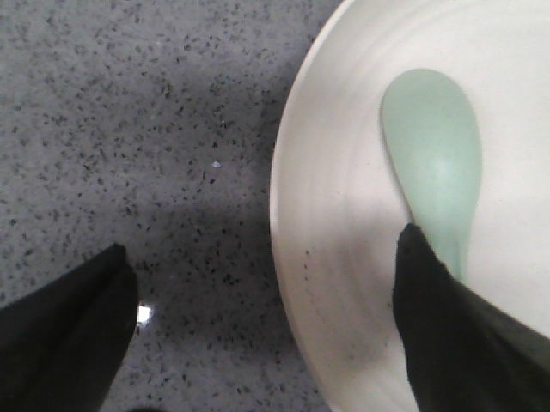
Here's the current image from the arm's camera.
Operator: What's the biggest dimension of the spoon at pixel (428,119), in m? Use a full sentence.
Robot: The object referred to as the spoon at pixel (428,119) is roughly 0.076 m long.
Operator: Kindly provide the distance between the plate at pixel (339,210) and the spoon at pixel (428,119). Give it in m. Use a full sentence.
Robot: From the plate at pixel (339,210) to the spoon at pixel (428,119) it is 0.049 m.
